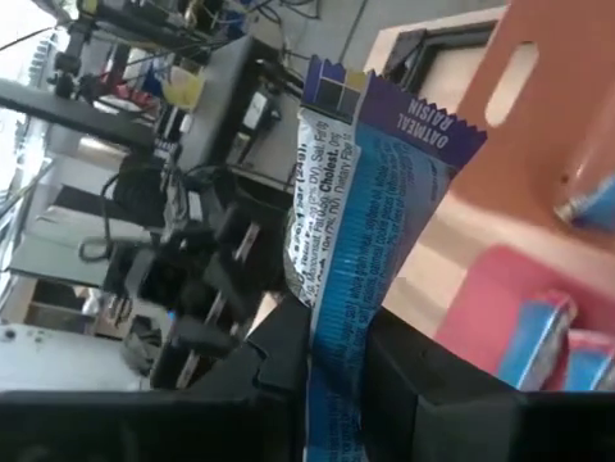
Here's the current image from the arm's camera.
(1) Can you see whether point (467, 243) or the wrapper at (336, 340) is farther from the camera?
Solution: Point (467, 243).
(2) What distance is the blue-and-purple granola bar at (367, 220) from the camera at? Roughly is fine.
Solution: About 3 inches.
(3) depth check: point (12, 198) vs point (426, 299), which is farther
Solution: Point (12, 198).
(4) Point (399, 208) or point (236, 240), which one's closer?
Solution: Point (399, 208).
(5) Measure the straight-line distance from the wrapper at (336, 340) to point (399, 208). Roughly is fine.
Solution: About 1 inch.
